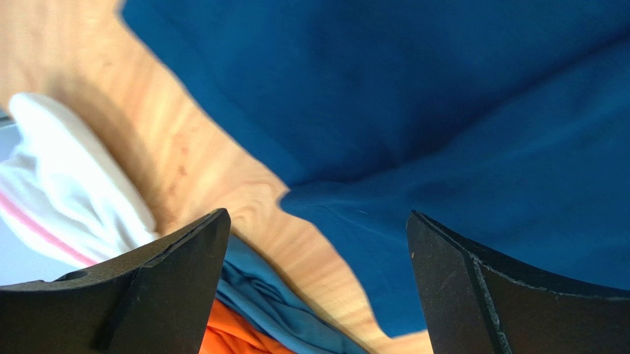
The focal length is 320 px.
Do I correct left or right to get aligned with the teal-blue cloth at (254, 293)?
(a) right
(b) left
b
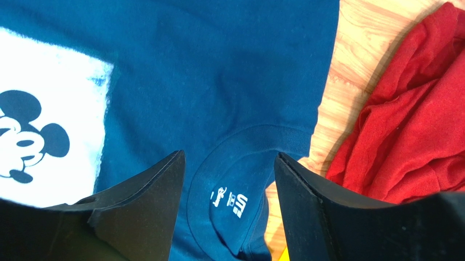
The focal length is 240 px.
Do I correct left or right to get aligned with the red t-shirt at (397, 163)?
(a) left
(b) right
b
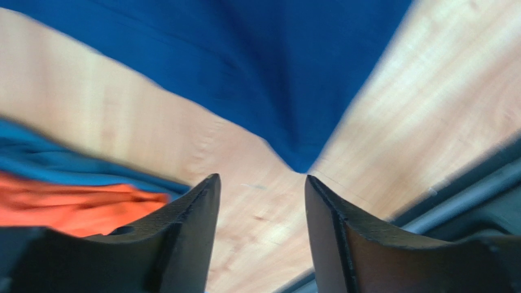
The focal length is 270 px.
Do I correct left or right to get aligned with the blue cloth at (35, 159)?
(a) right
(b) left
b
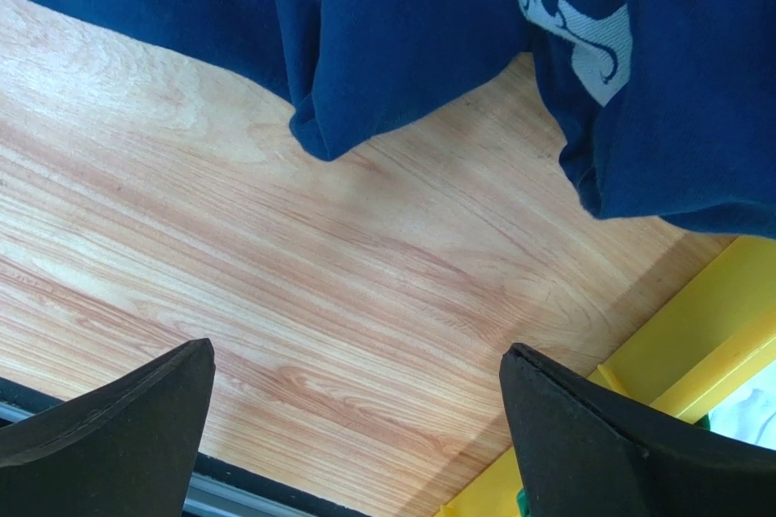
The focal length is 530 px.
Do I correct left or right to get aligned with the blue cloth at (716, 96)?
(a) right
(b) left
a
